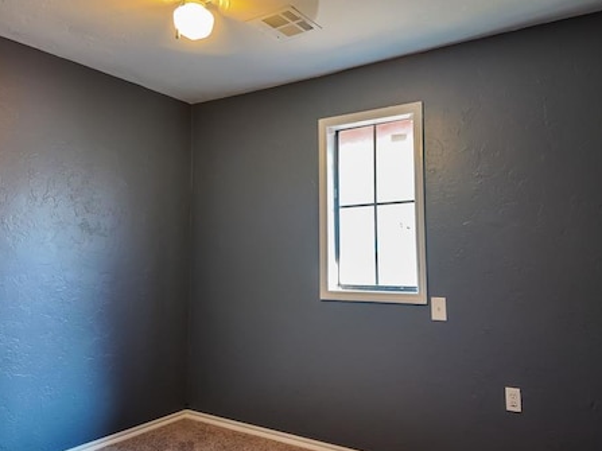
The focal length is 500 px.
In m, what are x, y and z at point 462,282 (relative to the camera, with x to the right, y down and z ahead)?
(0.88, 0.31, 2.79)

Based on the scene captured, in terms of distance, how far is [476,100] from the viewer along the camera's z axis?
2.81 metres

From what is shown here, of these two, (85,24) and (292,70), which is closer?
(85,24)

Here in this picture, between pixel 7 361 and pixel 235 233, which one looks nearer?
pixel 7 361

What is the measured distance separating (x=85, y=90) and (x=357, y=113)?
5.70ft

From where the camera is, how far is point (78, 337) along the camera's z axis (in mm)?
3054

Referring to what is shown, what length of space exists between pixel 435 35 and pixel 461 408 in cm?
202

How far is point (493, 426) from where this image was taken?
2655mm

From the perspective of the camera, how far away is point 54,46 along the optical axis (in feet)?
9.42

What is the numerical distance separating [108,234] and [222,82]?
1289 mm

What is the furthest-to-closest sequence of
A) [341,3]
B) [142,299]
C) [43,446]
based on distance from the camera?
1. [142,299]
2. [43,446]
3. [341,3]

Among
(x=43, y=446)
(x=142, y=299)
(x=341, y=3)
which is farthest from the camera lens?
(x=142, y=299)

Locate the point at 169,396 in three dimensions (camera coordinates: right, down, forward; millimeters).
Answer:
(-955, 1235, 3637)

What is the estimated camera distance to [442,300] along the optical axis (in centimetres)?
284

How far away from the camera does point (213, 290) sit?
373 centimetres

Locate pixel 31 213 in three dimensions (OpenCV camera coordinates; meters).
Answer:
(-1.53, -0.07, 2.83)

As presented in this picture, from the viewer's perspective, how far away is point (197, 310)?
12.4 ft

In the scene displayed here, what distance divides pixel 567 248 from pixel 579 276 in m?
0.15

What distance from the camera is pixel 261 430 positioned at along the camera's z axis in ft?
11.1

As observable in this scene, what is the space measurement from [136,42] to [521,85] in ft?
6.95

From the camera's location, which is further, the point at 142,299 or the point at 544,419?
the point at 142,299

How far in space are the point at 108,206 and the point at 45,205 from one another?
44 centimetres

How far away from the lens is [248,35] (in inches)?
108
